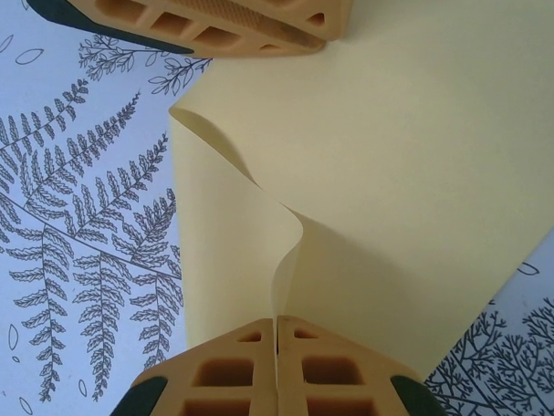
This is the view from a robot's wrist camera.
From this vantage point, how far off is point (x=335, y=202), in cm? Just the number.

9.6

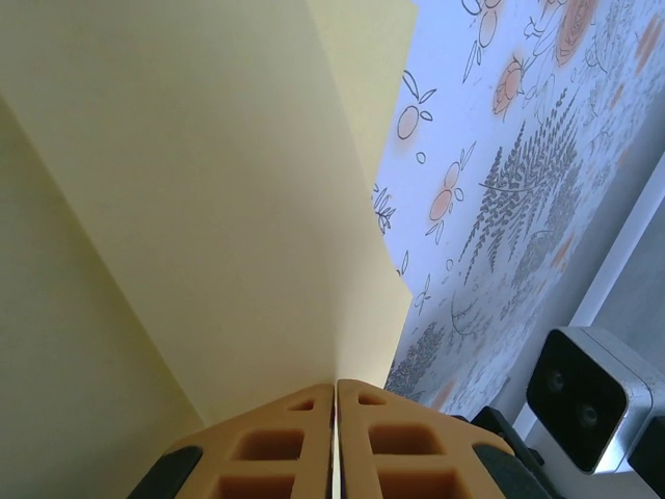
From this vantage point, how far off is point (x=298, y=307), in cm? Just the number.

8.7

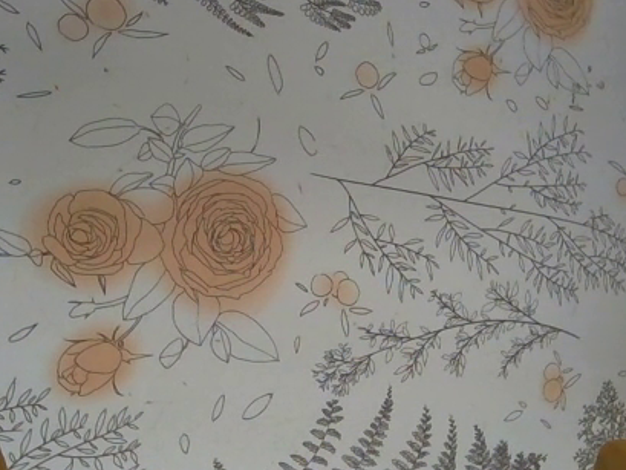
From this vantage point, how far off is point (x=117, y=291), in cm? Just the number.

18.2

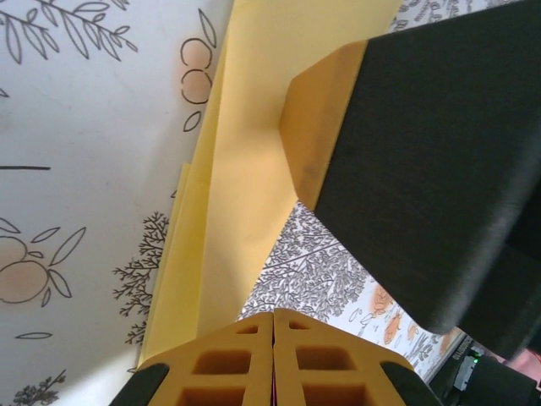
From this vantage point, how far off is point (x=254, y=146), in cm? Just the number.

10.3

